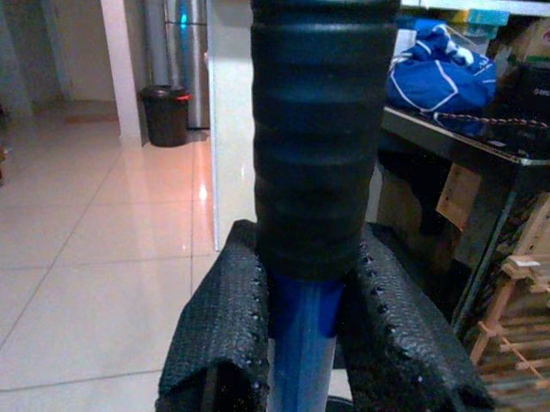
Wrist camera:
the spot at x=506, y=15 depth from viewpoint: 41 inches
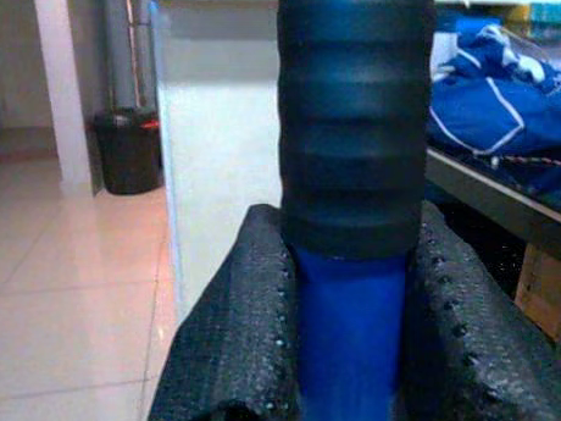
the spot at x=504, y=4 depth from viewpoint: 39 inches
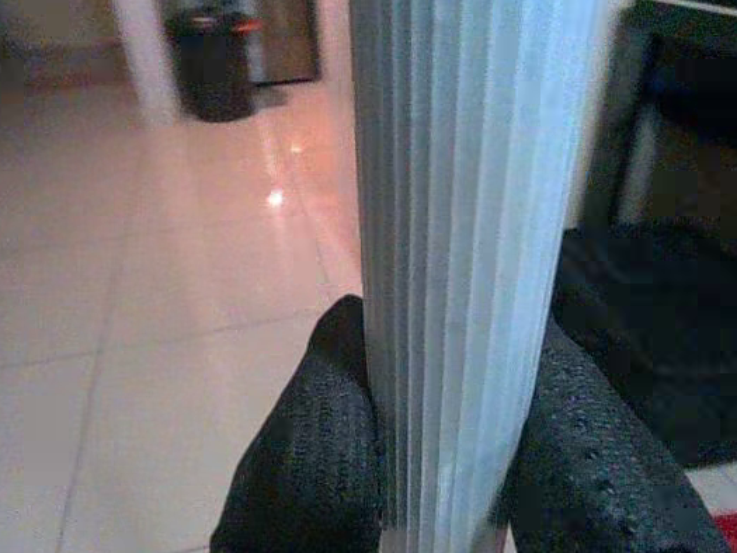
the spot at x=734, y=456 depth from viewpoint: 37 inches
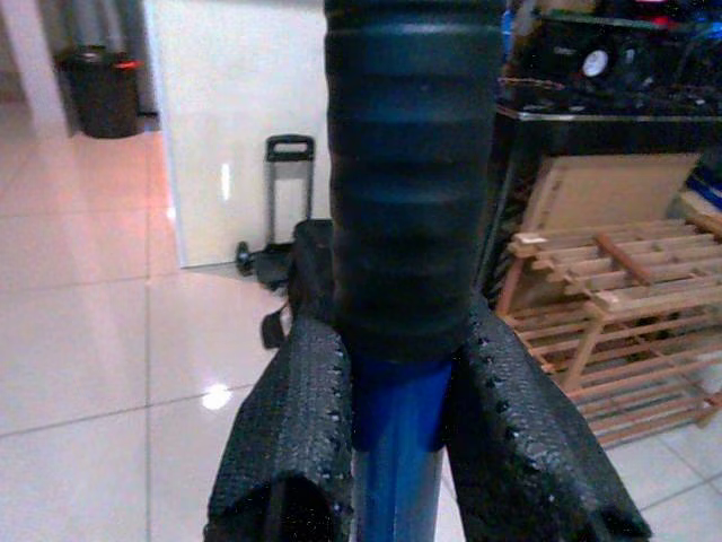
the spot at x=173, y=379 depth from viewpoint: 42 inches
